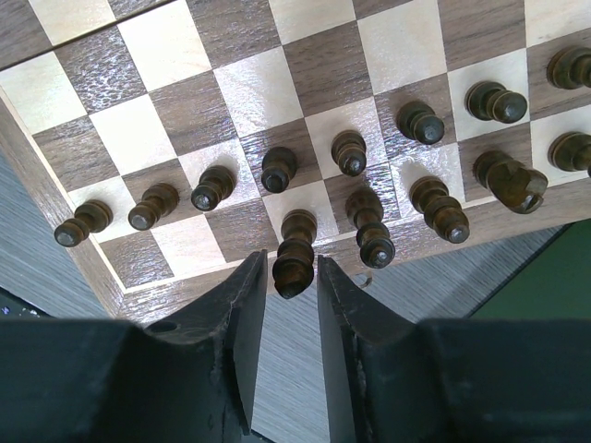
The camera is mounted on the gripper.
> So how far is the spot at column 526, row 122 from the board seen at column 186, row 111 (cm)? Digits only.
14.6
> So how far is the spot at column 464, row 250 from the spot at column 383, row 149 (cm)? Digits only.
8.8
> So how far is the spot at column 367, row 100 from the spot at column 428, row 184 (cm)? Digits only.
4.5
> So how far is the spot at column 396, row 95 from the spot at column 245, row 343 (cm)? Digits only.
11.5
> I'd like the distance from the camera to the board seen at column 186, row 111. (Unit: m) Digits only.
0.157
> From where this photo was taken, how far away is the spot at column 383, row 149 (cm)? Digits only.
16.0
